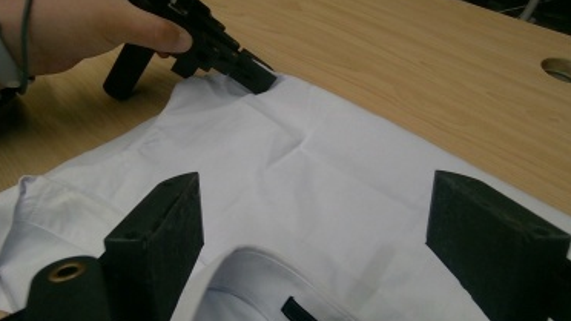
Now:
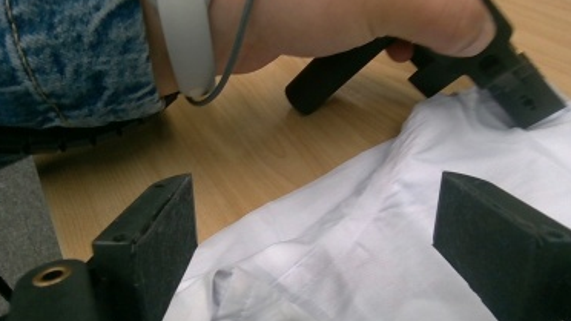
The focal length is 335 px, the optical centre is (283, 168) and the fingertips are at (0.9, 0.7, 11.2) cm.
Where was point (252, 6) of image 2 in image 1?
[27, 30]
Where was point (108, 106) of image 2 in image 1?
out of view
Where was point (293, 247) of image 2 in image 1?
[84, 167]
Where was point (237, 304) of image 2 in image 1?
[38, 191]
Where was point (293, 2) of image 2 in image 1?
[53, 27]
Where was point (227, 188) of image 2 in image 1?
[60, 149]
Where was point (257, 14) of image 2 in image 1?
[32, 35]
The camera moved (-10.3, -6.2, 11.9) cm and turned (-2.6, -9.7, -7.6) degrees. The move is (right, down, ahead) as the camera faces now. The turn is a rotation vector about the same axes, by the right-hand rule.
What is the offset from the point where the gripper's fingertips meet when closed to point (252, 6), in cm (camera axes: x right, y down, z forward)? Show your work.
In image 1: (27, 30)
Lens distortion: small
With the camera's turn undone = (27, 30) rotated by (2.6, 9.7, 7.6) degrees = (122, 0)
Shift in x = 122 - 252 = -130 px
Pixels from centre = 122 - 283 = -161 px
Depth = (focal length * move right - pixels from centre * move ahead) / shift = (335 * (-10.3) - (-161) * 11.9) / (-130) = (-3450.5 - (-1915.9)) / (-130) = -1534.6 / (-130) = 11.8 cm
Right of the camera = (x - centre x) * depth / focal length = (252 - 283) * 11.8 / 335 = -1.1 cm
Down from the camera = (y - centre y) * depth / focal length = (6 - 168) * 11.8 / 335 = -5.7 cm
Offset = (right, down, depth) - fingertips = (-1.1, -5.7, 11.8) - (0.9, 0.7, 11.2) = (-2.0, -6.4, 0.6) cm
Between the fingers? no
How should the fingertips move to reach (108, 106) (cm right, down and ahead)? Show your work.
In image 1: out of view, so can't triangulate
Estimated depth ~ 14.4 cm
Right of the camera = (x - centre x) * depth / focal length = (108 - 283) * 14.4 / 335 = -7.5 cm
Down from the camera = (y - centre y) * depth / focal length = (106 - 168) * 14.4 / 335 = -2.7 cm
Offset = (right, down, depth) - fingertips = (-7.5, -2.7, 14.4) - (0.9, 0.7, 11.2) = (-8.4, -3.4, 3.2) cm
Between the fingers? no
